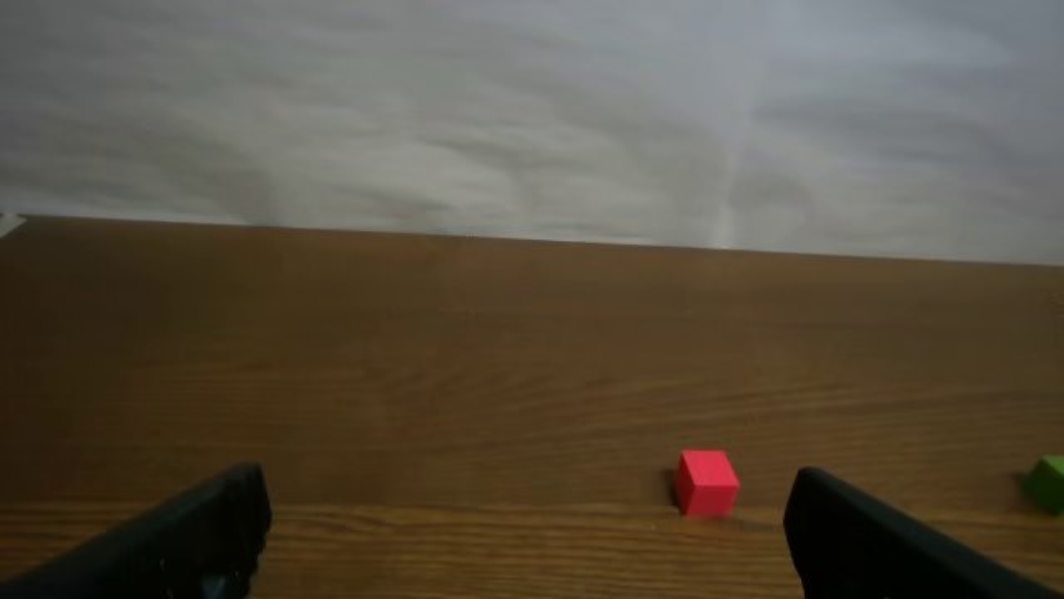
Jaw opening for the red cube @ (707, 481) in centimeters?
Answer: 3.5 centimeters
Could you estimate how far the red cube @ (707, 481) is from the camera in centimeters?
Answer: 30.3 centimeters
